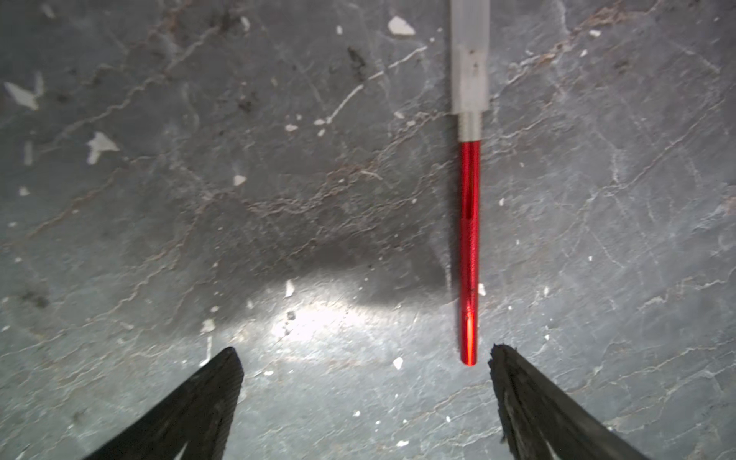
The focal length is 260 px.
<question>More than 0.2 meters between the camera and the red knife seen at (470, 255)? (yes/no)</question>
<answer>No.</answer>
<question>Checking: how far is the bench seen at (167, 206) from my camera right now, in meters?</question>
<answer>0.09</answer>
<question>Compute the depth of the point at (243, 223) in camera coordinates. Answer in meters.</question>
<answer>0.10</answer>
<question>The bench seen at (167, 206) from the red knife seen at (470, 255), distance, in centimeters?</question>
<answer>12</answer>
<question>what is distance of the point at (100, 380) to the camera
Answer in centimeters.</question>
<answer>11</answer>
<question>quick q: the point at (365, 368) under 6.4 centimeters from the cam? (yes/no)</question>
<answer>No.</answer>
